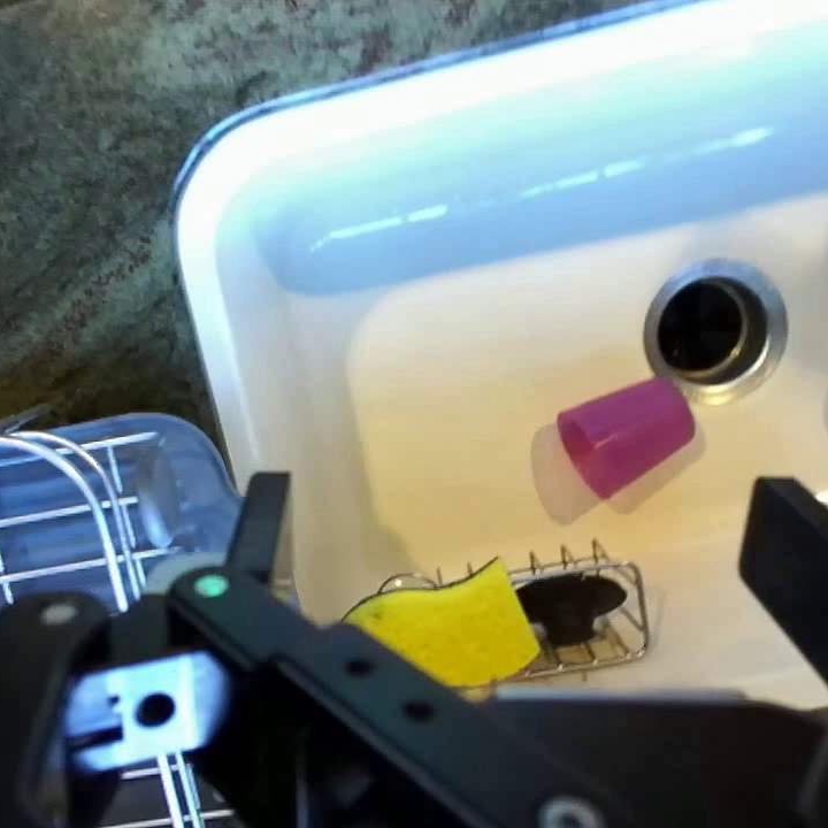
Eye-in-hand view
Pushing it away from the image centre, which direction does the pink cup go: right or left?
right
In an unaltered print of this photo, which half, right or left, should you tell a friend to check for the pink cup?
right
